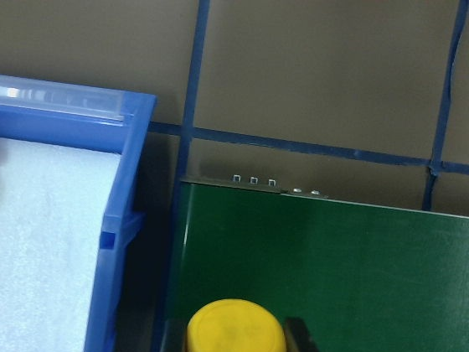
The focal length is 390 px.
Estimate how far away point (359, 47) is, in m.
0.36
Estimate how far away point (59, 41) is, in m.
0.35
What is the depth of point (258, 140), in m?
0.36
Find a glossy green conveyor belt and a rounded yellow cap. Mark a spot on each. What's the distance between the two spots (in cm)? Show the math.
Glossy green conveyor belt: at (374, 276), depth ~ 30.1 cm
Rounded yellow cap: at (237, 349), depth ~ 13.4 cm
Offset across the image ~ 12.1 cm
Depth offset = 30.1 - 13.4 = 16.7 cm
Total distance = sqrt(offset across the image**2 + depth offset**2) = sqrt(12.1**2 + 16.7**2) = 20.6 cm
